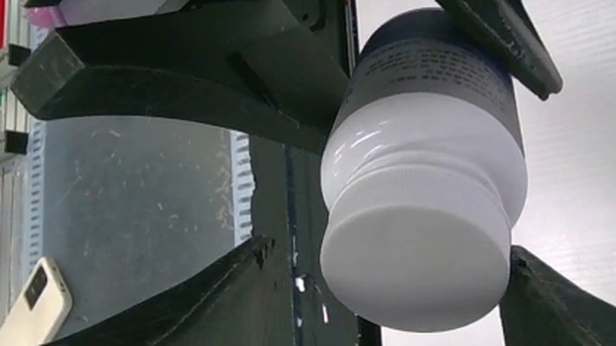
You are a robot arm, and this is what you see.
**Let's figure out how wide the white cap is. (Unit: centimeters) Tell me briefly.**
Around 3.7 cm across.

**Would a 9 cm slot accommodate the small bottle widthwise? Reply YES or NO.**
YES

**What's the distance from my viewpoint to the white cap in centimeters? Tell me briefly.**
11.2 cm or so.

